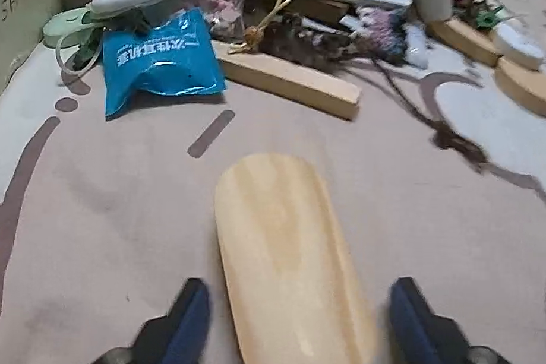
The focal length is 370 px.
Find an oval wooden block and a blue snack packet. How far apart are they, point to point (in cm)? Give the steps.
Oval wooden block: pixel (305, 323), depth ~ 9.4 cm
Blue snack packet: pixel (173, 60), depth ~ 17.3 cm
Offset in the image plane ~ 12.3 cm
Depth offset = 17.3 - 9.4 = 7.9 cm
Straight-line distance = sqrt(offset in the image plane**2 + depth offset**2) = sqrt(12.3**2 + 7.9**2) = 14.6 cm
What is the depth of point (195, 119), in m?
0.170
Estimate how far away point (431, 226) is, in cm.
15.2
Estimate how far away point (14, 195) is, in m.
0.126
